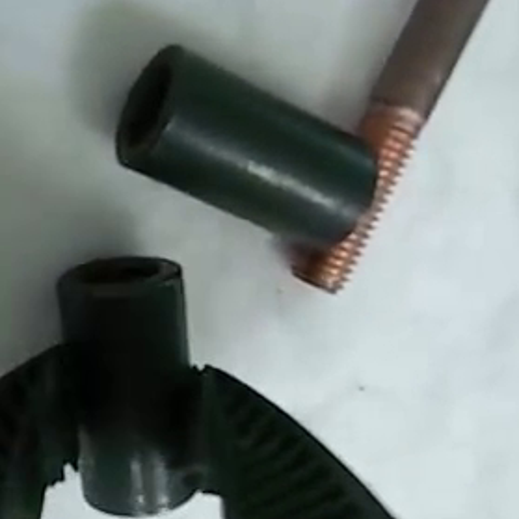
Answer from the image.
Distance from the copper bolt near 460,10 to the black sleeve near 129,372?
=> about 8.0 cm
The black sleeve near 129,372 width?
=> about 1.8 cm
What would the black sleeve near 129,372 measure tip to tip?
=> about 4.0 cm
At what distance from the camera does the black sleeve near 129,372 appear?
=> about 12.1 cm
